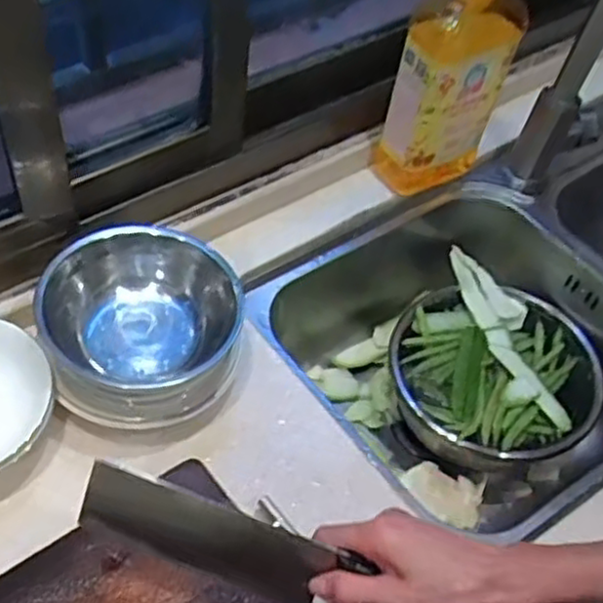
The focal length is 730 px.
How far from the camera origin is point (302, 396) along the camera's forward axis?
745 millimetres

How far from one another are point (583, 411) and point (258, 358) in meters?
0.42

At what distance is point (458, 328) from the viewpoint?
987 millimetres

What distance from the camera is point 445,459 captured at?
0.96m

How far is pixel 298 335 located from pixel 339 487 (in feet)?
1.18

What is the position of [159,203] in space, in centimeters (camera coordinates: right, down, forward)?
(-15.3, -10.3, 79.2)

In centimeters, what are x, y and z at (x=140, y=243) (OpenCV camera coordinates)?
(-15.7, -5.5, 71.0)

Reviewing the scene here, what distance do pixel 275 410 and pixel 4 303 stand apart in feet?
0.99

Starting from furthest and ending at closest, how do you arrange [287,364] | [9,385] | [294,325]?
1. [294,325]
2. [287,364]
3. [9,385]

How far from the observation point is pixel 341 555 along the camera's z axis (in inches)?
18.76

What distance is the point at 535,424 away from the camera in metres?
0.90

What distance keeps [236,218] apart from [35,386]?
12.60 inches

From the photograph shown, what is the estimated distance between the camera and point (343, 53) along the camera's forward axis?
90.9cm

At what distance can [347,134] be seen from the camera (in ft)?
3.09

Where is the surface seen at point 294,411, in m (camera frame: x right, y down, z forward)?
(-0.008, 0.111, 0.732)

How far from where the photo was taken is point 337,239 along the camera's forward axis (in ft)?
3.03

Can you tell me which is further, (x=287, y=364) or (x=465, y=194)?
(x=465, y=194)

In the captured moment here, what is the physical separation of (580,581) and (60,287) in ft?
1.51

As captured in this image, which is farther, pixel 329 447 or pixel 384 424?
pixel 384 424

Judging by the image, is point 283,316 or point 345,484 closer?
point 345,484

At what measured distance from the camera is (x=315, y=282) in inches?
40.24

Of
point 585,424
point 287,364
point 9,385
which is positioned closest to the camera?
point 9,385

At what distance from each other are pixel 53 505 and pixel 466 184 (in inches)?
26.14
